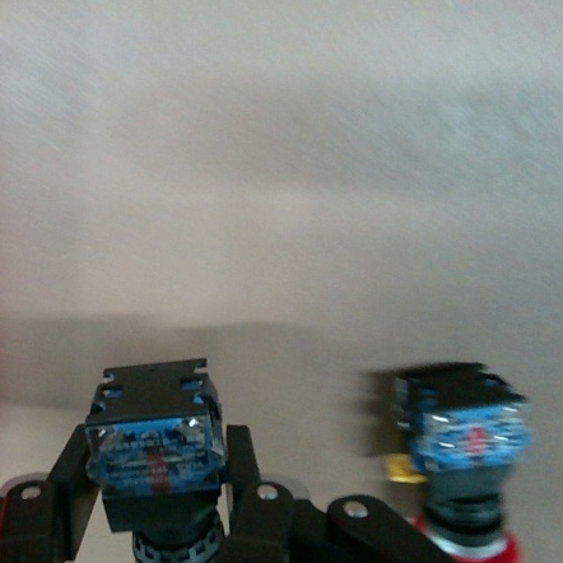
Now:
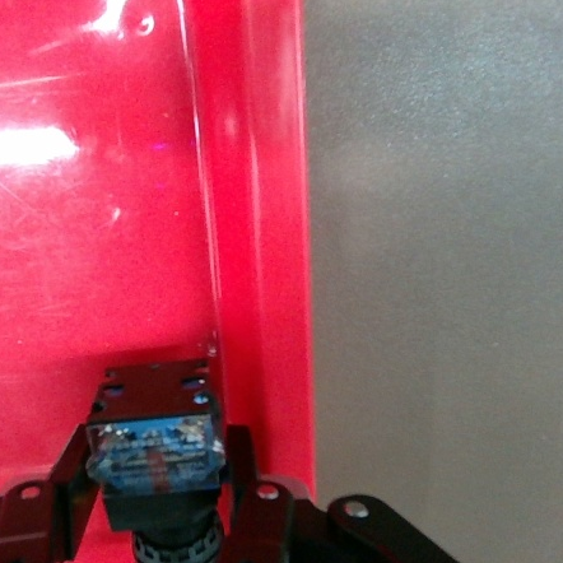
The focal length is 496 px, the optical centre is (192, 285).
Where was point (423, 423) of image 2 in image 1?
[81, 325]
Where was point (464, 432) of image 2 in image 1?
[119, 342]
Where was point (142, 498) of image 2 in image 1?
moved
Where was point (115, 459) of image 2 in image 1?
moved
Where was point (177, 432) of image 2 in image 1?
moved
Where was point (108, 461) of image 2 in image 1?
moved
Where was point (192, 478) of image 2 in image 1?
moved
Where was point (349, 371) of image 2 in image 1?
[10, 258]
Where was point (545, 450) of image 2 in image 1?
hidden
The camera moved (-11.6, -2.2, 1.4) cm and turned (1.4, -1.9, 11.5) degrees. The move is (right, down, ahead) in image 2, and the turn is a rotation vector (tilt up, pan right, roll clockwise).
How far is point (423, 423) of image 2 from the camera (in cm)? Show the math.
In image 1: (81, 325)
Lens distortion: small
With the camera's turn undone = (81, 325) rotated by (-1.4, 1.9, -11.5) degrees = (109, 356)
Parallax in x = 109 - 423 = -314 px
Pixels from centre = 109 - 192 = -83 px
Depth = (focal length × move right - pixels from centre × move ahead) / parallax = (496 × (-11.6) - (-83) × 1.4) / (-314) = (-5753.6 - (-116.2)) / (-314) = -5637.4 / (-314) = 18.0 cm
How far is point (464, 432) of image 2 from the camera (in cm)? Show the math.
In image 1: (119, 342)
Lens distortion: small
With the camera's turn undone = (119, 342) rotated by (-1.4, 1.9, -11.5) degrees = (149, 366)
Parallax in x = 149 - 464 = -315 px
Pixels from centre = 149 - 192 = -43 px
Depth = (focal length × move right - pixels from centre × move ahead) / parallax = (496 × (-11.6) - (-43) × 1.4) / (-315) = (-5753.6 - (-60.2)) / (-315) = -5693.4 / (-315) = 18.1 cm
